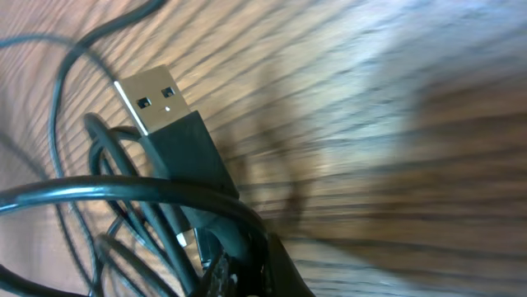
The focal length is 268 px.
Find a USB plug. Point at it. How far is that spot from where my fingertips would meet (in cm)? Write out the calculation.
Where the fingertips would meet: at (260, 245), depth ≈ 9.5 cm
USB plug: at (157, 98), depth ≈ 8.0 cm
Ahead = object depth − fingertip depth = 8.0 − 9.5 = -1.5 cm
Right of the fingertips ≈ -3.1 cm
Down from the fingertips ≈ -4.9 cm
Distance = √(ahead² + right² + down²) = √((-1.5)² + (-3.1)² + (-4.9)²) = 6.0 cm
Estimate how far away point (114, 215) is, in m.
0.179
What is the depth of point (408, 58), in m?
0.074
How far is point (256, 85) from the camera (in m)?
0.101
